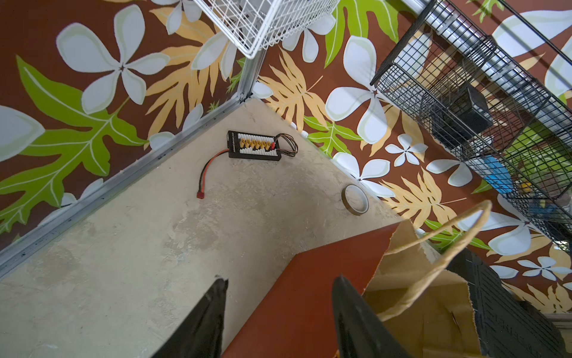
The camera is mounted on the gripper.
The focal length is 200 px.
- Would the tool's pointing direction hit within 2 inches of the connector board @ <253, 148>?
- No
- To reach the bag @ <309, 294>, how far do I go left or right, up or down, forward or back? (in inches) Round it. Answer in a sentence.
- It's 1 inch to the right, 5 inches down and 3 inches forward.
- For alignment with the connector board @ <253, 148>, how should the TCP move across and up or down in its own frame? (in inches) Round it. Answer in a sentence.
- To line the gripper up with the connector board @ <253, 148> in its own frame, it should move 3 inches left and 3 inches down.
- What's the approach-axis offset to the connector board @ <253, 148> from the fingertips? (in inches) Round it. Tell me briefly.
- 17 inches ahead.
